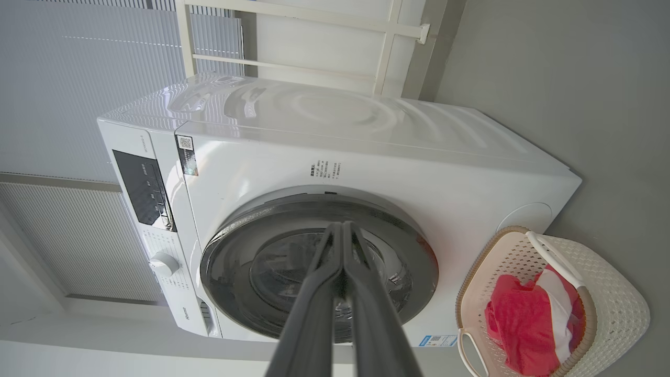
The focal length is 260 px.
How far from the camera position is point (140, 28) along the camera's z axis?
105.1 cm

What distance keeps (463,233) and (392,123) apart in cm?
26.8

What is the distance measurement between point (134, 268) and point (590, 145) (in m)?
2.270

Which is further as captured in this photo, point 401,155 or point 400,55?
point 400,55

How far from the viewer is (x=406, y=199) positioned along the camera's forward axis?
43.9 centimetres

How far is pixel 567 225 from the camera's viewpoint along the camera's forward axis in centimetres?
50.5

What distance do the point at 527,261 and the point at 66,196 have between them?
211.5cm

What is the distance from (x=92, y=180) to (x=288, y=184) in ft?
5.277

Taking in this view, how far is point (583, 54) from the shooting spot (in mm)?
494

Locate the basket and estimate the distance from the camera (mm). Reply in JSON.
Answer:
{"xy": [617, 298], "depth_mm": 325}

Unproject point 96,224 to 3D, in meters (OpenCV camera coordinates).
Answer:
(-1.436, 0.091, 1.527)

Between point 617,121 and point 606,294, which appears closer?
point 606,294

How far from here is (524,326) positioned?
392 mm

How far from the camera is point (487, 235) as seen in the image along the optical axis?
0.475 m

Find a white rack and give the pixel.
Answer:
(387, 36)

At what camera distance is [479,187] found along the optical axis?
428 millimetres

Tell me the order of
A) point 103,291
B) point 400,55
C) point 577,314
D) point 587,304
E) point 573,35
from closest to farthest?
point 587,304
point 577,314
point 573,35
point 400,55
point 103,291

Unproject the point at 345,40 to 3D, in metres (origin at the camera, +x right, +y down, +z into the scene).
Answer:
(0.054, -0.722, 1.089)

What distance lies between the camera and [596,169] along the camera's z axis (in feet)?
1.495
